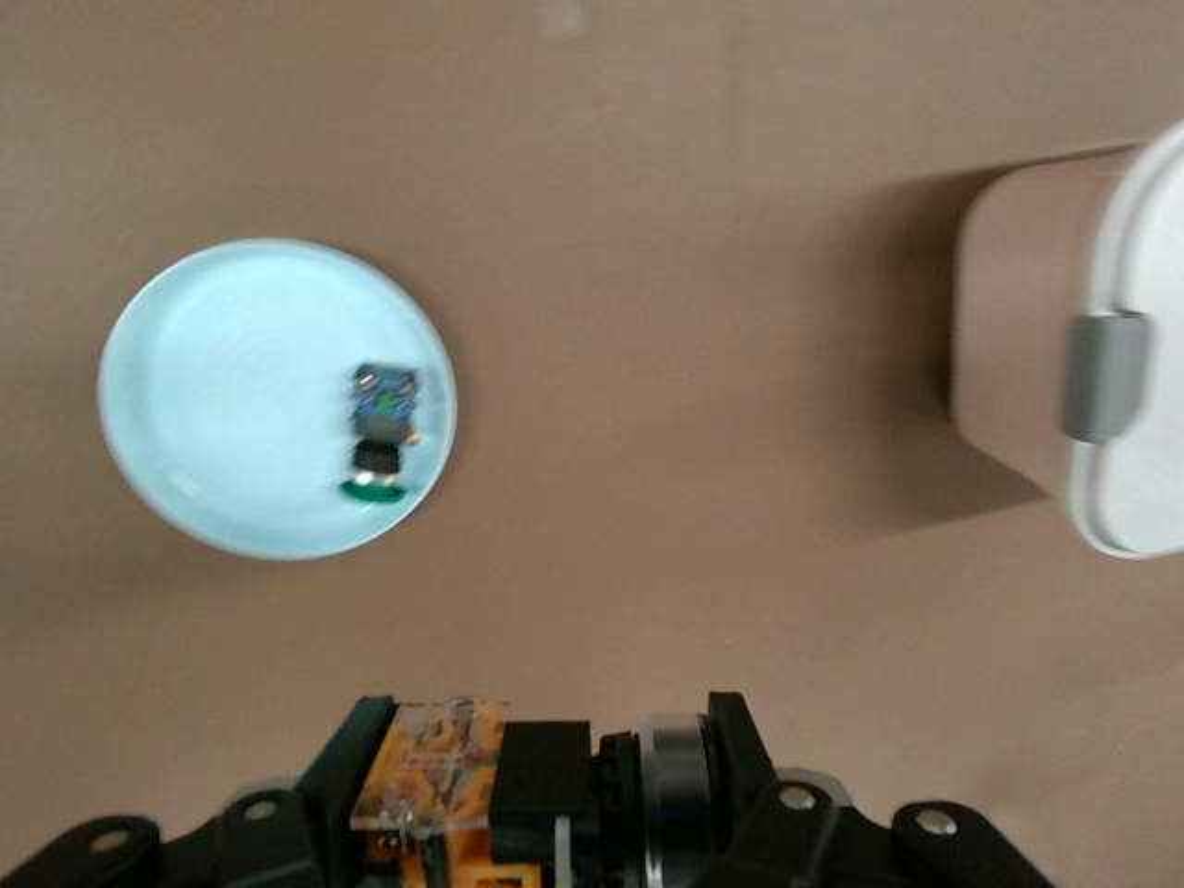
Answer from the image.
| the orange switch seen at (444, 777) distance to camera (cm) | 13 |
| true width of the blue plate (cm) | 19 |
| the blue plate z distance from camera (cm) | 41 |
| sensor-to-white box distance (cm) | 35 |
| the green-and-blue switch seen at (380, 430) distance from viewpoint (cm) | 41 |
